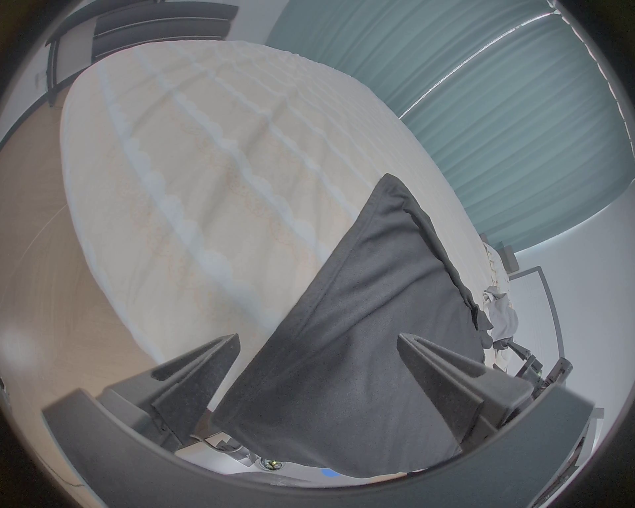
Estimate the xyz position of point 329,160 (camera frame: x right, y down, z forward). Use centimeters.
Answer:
(1.7, -12.7, 21.7)

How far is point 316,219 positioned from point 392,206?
0.15 m

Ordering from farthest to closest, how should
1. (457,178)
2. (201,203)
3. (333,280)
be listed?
(457,178), (333,280), (201,203)

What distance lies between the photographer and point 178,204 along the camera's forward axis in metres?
0.10

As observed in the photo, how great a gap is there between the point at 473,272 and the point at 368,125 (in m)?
0.63

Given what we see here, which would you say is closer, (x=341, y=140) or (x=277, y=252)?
(x=277, y=252)

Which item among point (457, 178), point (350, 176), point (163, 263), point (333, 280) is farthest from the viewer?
point (457, 178)

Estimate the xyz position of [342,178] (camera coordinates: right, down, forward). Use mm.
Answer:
(34, -102, 218)

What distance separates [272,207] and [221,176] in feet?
0.17

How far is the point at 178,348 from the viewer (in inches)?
3.18

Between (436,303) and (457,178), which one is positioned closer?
(436,303)

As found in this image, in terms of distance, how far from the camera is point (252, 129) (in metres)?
0.16

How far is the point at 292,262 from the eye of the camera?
0.458ft

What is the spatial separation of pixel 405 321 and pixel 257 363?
6.65 inches

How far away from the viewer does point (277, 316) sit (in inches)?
4.68

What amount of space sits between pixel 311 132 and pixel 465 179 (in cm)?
161.9

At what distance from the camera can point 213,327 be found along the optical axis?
9.4cm

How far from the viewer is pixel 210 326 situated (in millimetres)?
94

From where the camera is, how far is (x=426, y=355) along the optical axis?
0.205 ft

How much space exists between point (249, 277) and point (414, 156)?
752 mm

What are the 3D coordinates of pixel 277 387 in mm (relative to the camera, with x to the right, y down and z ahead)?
(-27, 91, 99)

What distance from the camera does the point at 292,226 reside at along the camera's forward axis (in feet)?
0.49

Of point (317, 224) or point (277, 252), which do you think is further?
point (317, 224)
